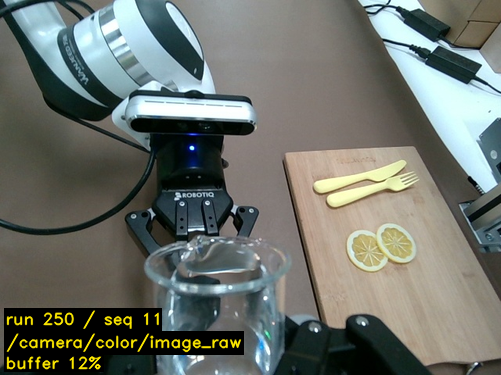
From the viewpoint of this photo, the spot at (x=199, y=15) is 74 centimetres away.
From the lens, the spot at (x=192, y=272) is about 14 centimetres away.
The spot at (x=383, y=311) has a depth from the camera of 37 centimetres.
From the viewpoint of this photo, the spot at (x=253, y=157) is 51 centimetres away.
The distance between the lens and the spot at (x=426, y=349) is 35 centimetres.
